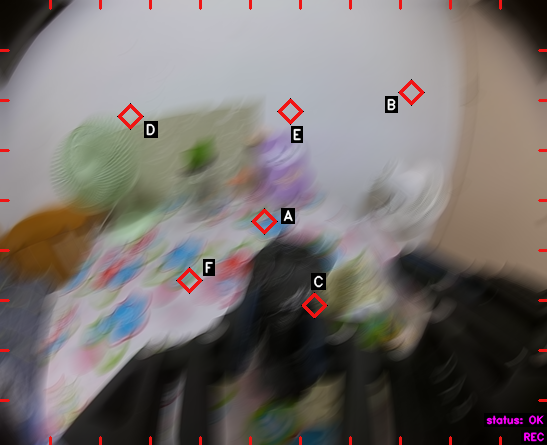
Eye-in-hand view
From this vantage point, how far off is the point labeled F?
0.347 m
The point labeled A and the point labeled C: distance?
0.415 m
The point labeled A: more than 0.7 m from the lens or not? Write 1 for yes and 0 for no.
0
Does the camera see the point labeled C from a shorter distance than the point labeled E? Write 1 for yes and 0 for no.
1
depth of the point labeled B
0.586 m
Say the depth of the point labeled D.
0.427 m
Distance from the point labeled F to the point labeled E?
0.555 m
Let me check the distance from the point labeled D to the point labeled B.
1.044 m
